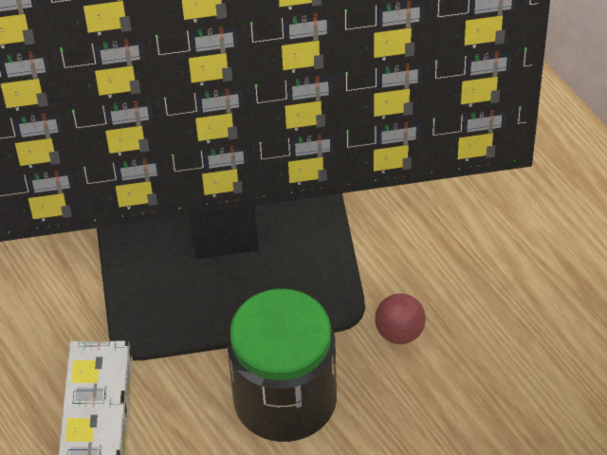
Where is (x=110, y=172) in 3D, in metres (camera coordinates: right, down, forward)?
(-0.155, -0.044, 1.525)

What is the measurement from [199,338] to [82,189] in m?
0.169

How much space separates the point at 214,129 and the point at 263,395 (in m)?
0.213

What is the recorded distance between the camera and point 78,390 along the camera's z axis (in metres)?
1.547

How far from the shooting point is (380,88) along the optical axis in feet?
4.900

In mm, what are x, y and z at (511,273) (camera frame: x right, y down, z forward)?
(180, 40, 1648)

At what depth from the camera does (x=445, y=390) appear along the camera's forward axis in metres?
1.580

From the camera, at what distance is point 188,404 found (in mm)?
1579

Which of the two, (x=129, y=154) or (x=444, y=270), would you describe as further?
(x=444, y=270)

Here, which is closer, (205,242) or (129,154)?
(129,154)

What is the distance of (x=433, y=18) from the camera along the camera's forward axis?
143.8 cm

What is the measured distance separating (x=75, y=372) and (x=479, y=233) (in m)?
0.378

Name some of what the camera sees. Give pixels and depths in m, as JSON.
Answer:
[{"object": "jar", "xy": [283, 365], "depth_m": 1.471}, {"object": "ball", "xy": [400, 318], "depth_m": 1.577}]

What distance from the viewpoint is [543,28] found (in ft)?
4.815

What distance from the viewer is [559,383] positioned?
1581mm

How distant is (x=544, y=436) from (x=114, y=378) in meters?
0.354

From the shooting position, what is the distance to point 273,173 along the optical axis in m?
1.559
